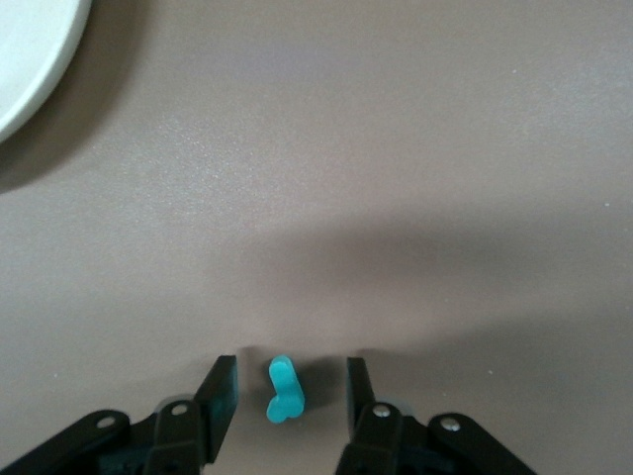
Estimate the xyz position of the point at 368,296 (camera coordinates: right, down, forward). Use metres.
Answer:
(0.021, 0.025, 0.165)

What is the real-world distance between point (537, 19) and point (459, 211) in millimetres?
84

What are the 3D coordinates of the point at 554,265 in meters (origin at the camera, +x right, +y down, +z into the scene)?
(0.100, 0.011, 0.161)

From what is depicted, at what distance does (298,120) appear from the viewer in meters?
0.162

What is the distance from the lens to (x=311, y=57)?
0.524 feet

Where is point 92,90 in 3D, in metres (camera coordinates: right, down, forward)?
(-0.098, -0.064, 0.163)

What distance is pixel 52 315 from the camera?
17.1 centimetres

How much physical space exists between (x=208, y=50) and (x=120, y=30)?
0.039 meters

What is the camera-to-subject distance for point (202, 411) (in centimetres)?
11.9

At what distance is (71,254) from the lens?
0.169 m

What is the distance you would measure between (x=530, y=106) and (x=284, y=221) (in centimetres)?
11.3

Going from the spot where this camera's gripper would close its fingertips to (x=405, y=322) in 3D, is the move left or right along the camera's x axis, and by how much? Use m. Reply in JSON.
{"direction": "right", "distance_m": 0.048}

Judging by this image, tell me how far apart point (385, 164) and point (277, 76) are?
0.192 ft

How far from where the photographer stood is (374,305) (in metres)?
0.165

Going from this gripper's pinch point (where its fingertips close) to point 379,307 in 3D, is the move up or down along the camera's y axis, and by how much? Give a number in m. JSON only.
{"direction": "up", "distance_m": 0.030}

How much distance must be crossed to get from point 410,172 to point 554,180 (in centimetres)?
6.0

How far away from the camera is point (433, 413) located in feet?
0.549

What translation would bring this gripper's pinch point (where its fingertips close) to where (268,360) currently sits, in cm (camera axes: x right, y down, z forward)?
(-1.1, -0.6, 0.5)

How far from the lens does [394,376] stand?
167 mm

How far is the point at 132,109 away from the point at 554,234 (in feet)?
0.616

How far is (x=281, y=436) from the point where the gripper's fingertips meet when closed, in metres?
0.030

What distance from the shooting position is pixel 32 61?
0.153 m
